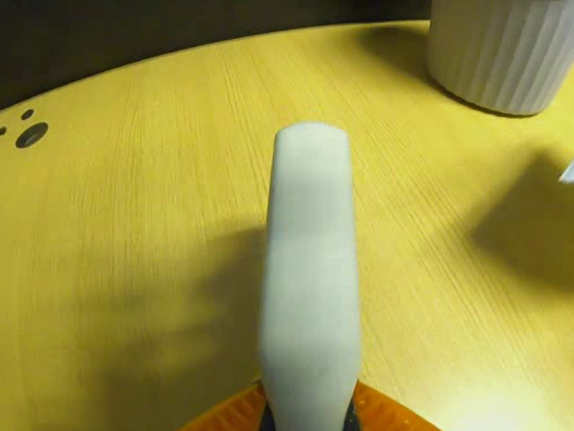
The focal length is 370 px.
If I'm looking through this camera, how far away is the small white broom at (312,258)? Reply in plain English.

The camera is separated from the small white broom at (312,258) by 11.3 centimeters.

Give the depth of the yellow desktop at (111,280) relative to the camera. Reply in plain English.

The yellow desktop at (111,280) sits 25.5 centimeters from the camera.

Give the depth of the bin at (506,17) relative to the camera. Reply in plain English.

The camera sees the bin at (506,17) at a depth of 24.3 centimeters.

